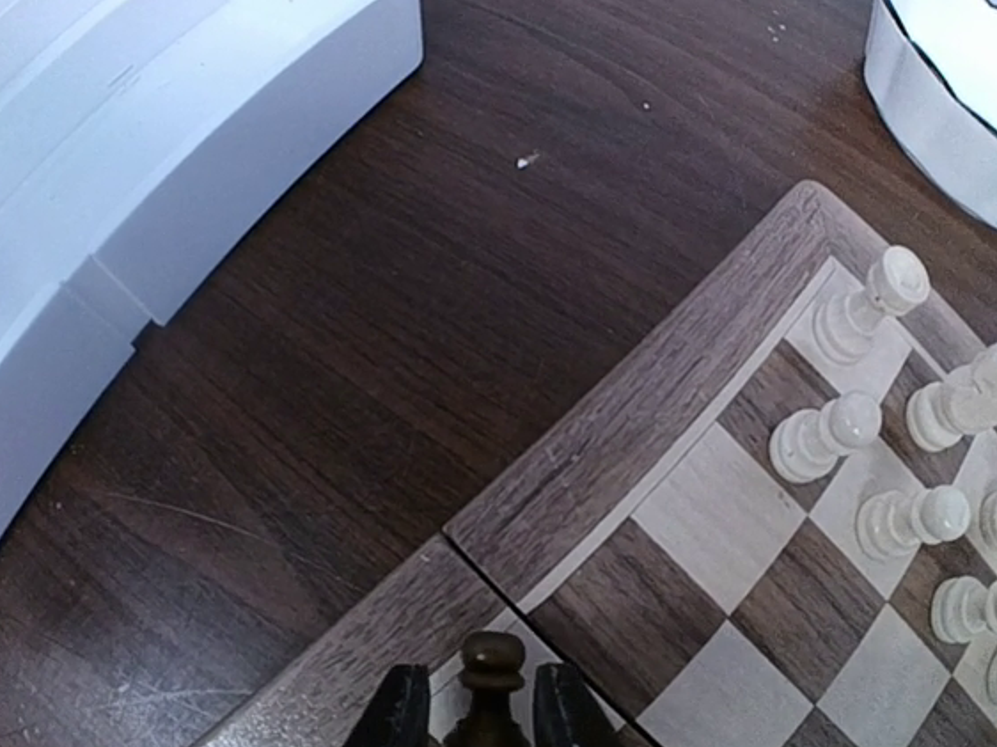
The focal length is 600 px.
**Question:** Estimate how much forward motion is left before the fingertips come level with the scalloped white bowl near (946, 52).
**Answer:** Roughly 7.2 in.

**Question:** What lateral and vertical jog brings the TCP onto the line toward the scalloped white bowl near (946, 52)?
**Answer:** 8.9 in right and 5.9 in up, then it's aligned.

